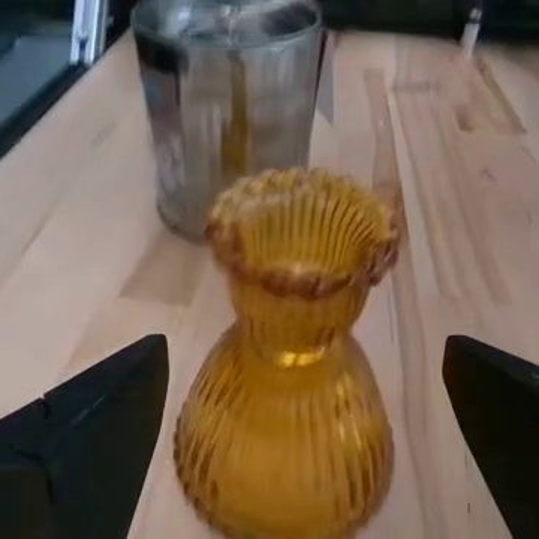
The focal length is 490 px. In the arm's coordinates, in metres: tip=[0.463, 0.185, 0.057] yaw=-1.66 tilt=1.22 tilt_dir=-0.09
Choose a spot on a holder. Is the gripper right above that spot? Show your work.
Holder: pixel (291, 376)
Where the gripper would land: (316, 351)
Error right in the picture: about -0.006 m
Error up in the picture: about -0.001 m
Picture right, in the arm's axes = (cos(yaw), sin(yaw)) = (cos(-1.66), sin(-1.66)) = (-0.089, -0.996)
Picture up, in the arm's axes = (-sin(yaw), cos(yaw)) = (0.996, -0.089)
Move = error right * picture right + error up * picture up = -0.006 * (-0.089, -0.996) + (-0.001) * (0.996, -0.089) = (0.000, 0.006) m
Goal = tip + move = (0.463, 0.185) + (0.000, 0.006) = (0.463, 0.191) m
Distance to move = sqrt(0.000^2 + 0.006^2) = 0.006 m
Lined up (within 0.02 m)? 0.006 < 0.02, so yes
